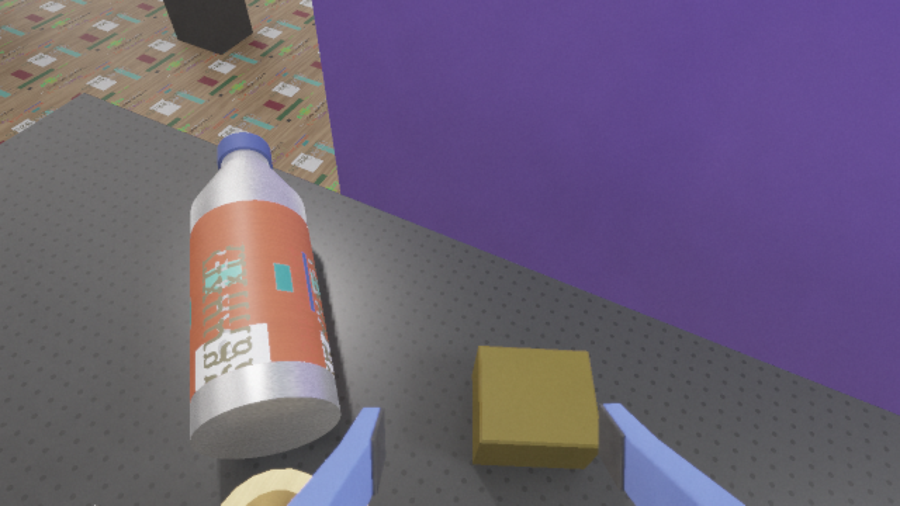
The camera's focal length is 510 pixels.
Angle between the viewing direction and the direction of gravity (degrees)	38
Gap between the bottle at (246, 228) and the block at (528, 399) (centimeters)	6
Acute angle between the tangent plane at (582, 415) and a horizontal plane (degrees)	0
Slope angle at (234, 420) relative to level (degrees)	90
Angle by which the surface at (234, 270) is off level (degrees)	7
